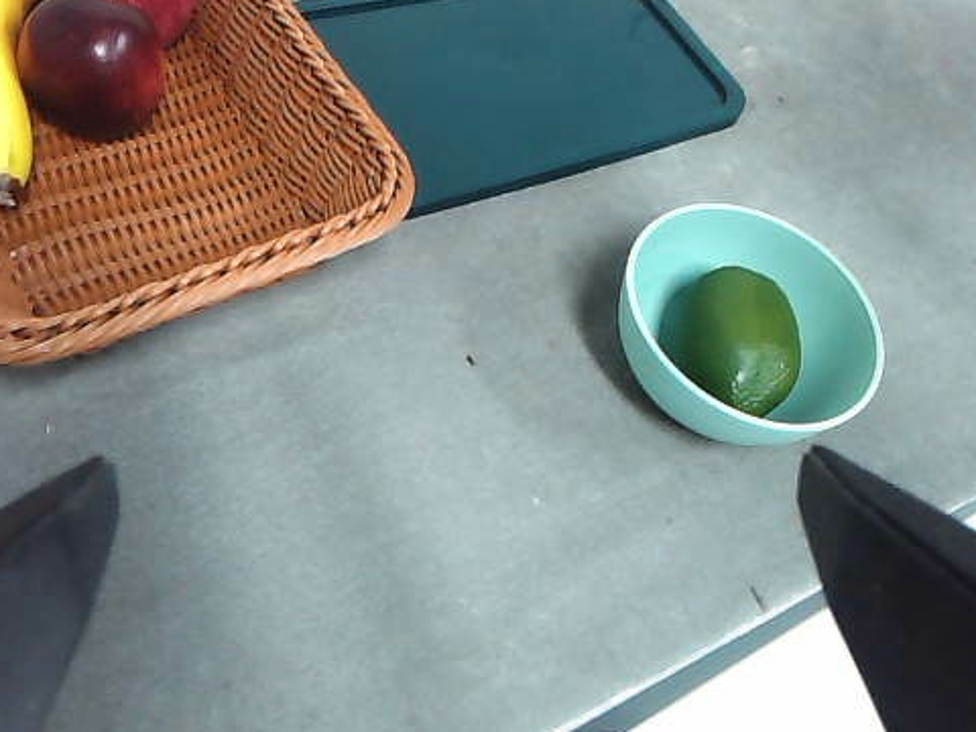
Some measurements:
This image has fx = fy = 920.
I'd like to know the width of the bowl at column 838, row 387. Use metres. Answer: 0.120 m
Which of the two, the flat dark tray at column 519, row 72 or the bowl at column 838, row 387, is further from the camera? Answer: The flat dark tray
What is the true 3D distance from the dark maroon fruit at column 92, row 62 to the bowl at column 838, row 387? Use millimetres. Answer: 361 mm
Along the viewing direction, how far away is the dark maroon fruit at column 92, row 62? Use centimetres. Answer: 40.5 cm
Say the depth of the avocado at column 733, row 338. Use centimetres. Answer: 41.6 cm
